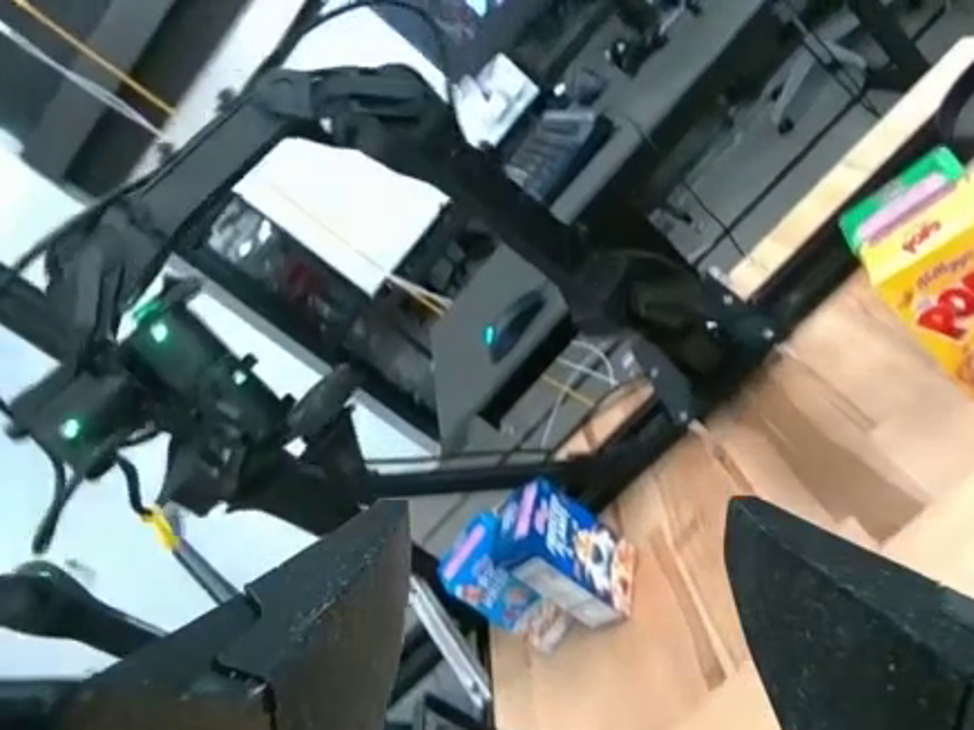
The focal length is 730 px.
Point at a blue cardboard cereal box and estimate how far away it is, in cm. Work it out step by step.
Location: (561, 550)
Opposite edges: (501, 509), (630, 597)
Apparent size = √((630 − 501)² + (597 − 509)²) = 156 px
Actual size ≈ 13.3 cm
Depth = focal length × actual size / apparent size = 730 × 13.3 / 156 = 62.2 cm
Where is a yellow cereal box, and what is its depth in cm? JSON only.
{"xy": [957, 271], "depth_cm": 40.9}
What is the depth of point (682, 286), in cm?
66.7
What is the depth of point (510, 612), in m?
0.644
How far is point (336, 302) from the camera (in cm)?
362.8
